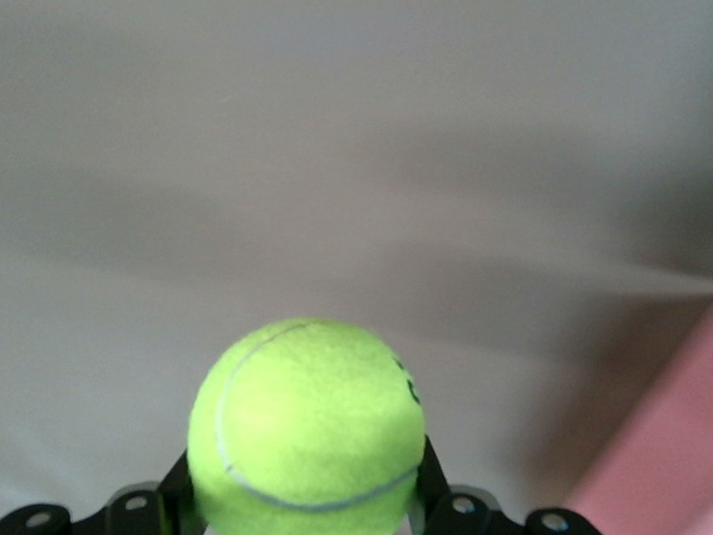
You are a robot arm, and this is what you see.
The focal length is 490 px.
The surface at 526,523 is at a depth of 10.5 cm.
Along the camera's viewing axis, the surface at 320,443 is 11.4 cm out.
Measured in 3D, the distance from the surface at 434,146 to the surface at 350,469 is 18.7 cm.
Comparing the surface at 434,146 and the surface at 467,521, the smaller distance from the camera belongs to the surface at 467,521.
From where the picture was taken, the surface at 350,469 is about 11.5 cm away.
